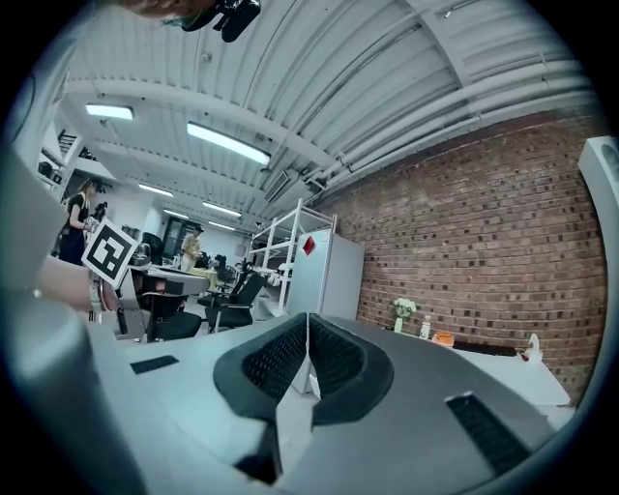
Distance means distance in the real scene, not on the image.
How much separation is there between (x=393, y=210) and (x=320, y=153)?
132.1 cm

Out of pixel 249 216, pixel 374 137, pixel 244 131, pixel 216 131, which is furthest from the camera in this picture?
pixel 249 216

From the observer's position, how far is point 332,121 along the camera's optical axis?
4.786 feet

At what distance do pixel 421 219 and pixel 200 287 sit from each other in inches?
59.83

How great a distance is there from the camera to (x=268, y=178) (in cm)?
287.8

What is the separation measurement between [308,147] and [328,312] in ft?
6.717

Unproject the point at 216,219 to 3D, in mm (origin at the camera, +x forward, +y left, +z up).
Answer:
(4234, 3036, 827)

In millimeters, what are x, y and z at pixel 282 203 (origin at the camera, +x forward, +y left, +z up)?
(3199, 612, 947)

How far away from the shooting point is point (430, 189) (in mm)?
1070

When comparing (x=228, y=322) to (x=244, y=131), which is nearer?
(x=228, y=322)

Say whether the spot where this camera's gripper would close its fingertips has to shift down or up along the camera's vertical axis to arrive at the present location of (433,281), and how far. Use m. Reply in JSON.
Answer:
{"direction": "down", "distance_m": 0.231}

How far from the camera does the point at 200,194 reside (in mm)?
3886

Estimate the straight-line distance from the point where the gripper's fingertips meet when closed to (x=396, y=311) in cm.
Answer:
137.5

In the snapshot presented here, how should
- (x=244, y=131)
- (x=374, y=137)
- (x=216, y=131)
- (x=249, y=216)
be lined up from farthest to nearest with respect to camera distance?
(x=249, y=216) → (x=244, y=131) → (x=216, y=131) → (x=374, y=137)

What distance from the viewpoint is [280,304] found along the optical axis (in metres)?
1.521

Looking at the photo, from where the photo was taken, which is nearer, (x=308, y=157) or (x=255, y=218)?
(x=308, y=157)

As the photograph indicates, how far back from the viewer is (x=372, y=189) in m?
1.677

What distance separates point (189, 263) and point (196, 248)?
1.263ft

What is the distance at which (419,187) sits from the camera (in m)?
1.175

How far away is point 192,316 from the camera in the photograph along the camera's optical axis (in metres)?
1.159

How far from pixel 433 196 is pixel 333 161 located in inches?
59.19

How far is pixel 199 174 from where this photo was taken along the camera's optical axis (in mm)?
2682

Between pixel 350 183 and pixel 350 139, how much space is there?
62.4cm

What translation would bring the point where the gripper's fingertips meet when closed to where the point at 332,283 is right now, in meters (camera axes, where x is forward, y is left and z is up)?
(1.096, -0.193, -0.270)

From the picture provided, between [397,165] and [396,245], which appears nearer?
[396,245]

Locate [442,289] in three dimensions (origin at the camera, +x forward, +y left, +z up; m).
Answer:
(0.854, -0.995, -0.332)

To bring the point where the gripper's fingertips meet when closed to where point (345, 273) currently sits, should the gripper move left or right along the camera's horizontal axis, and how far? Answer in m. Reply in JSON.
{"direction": "right", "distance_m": 0.334}
